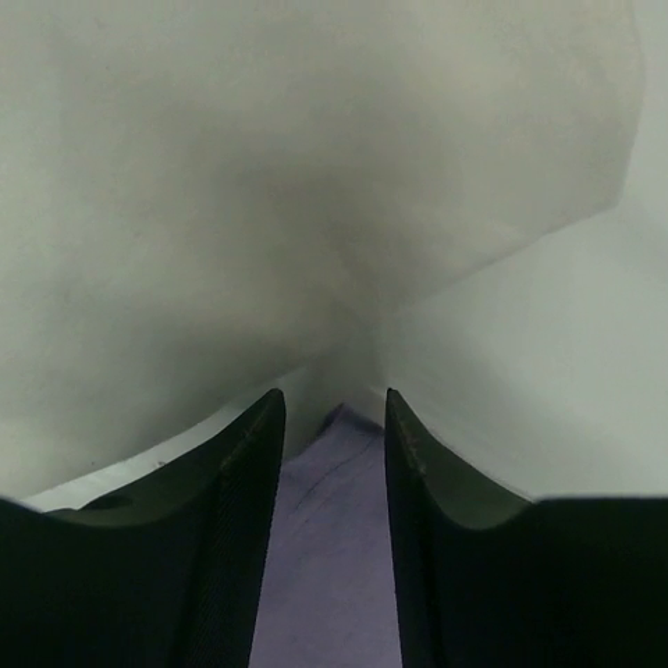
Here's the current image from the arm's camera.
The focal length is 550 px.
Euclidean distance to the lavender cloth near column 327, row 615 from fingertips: 8 centimetres
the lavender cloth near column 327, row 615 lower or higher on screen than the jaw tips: lower
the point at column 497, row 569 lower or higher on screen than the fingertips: lower
